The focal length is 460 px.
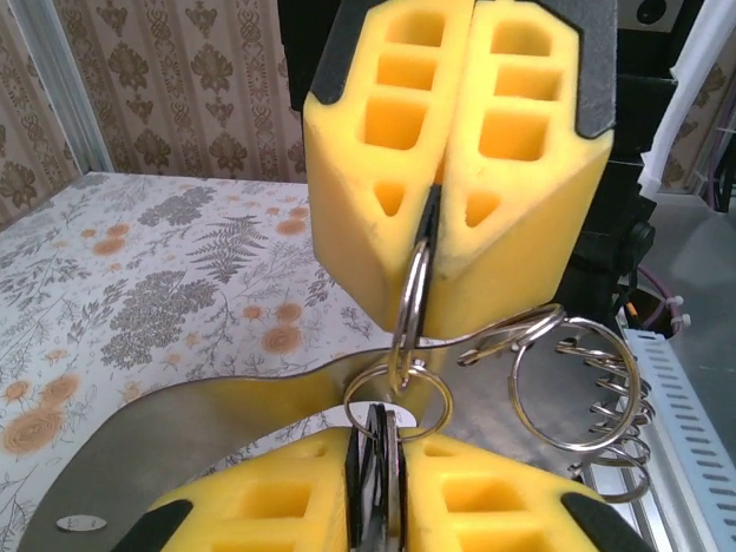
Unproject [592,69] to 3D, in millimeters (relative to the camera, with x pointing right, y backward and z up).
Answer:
(38, -78, 35)

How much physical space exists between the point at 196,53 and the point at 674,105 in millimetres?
644

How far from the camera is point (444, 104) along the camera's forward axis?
0.08m

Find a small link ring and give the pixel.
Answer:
[396, 387]

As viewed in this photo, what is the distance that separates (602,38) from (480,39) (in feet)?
0.07

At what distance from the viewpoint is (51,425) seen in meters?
0.38

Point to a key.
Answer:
(376, 485)

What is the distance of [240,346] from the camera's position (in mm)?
456

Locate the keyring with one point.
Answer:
(412, 296)

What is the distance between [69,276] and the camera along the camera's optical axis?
1.797 feet

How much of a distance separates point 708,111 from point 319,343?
0.63 m

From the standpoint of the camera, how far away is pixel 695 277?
53.7 cm

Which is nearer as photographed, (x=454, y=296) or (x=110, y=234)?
(x=454, y=296)

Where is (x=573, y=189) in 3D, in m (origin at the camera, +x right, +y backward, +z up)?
(0.032, -0.070, 0.013)

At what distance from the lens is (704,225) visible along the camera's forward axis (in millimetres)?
632

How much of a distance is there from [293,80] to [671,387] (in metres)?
0.44

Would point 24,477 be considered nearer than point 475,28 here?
No

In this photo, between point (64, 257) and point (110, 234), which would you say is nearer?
point (64, 257)

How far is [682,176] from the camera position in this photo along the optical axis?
69.9cm

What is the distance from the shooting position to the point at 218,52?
0.70 m
